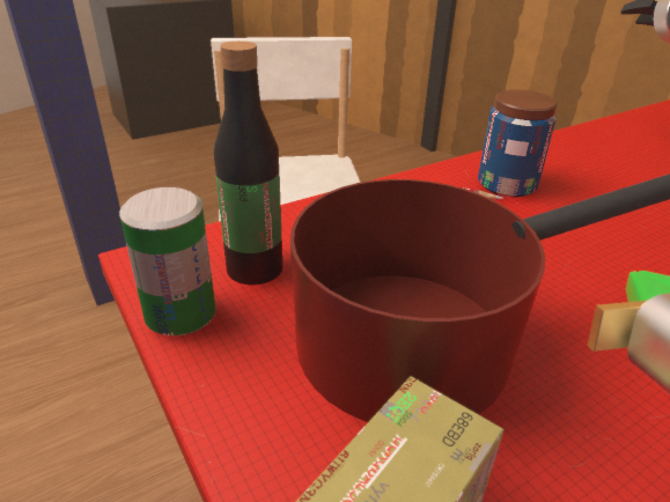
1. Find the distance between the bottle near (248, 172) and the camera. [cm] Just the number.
49.2
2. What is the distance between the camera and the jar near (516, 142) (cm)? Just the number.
68.4
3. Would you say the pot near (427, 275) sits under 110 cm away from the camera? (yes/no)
yes
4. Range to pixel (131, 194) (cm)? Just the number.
255.4
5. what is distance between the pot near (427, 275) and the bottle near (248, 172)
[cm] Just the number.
21.3
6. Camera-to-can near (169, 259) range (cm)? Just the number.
44.9
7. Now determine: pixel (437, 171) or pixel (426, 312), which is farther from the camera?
pixel (437, 171)
